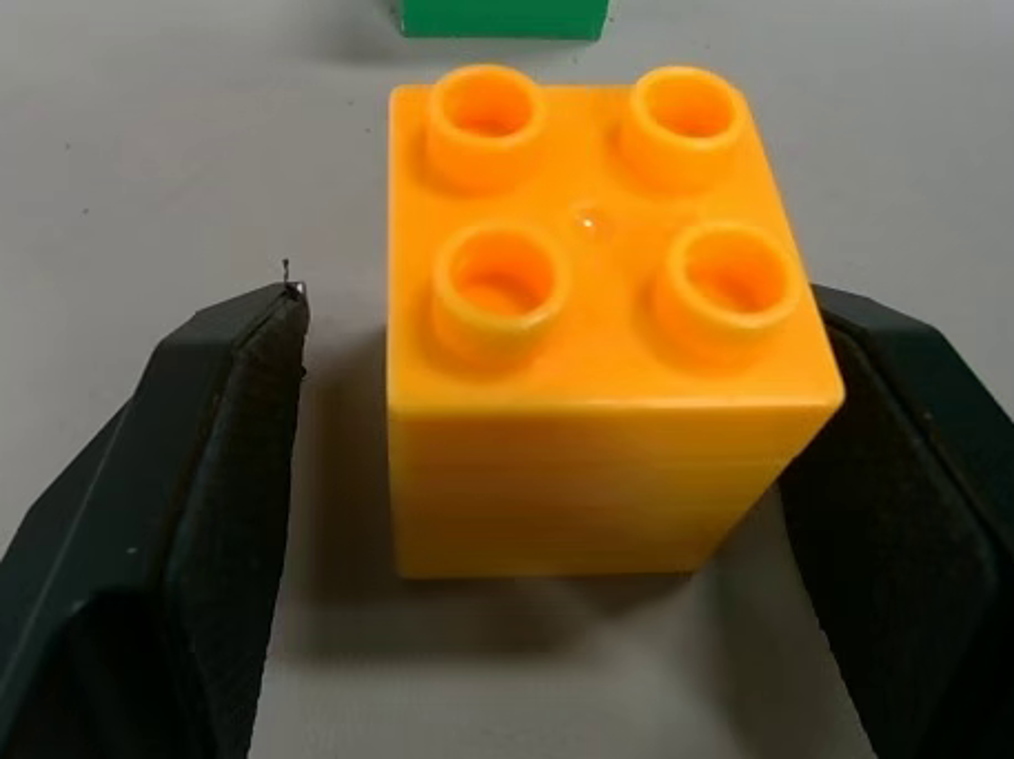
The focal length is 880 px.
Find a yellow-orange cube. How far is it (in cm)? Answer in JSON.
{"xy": [613, 371], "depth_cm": 6.6}
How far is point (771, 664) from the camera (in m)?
0.085
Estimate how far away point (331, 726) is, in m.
0.081
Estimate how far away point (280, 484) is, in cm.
9.0
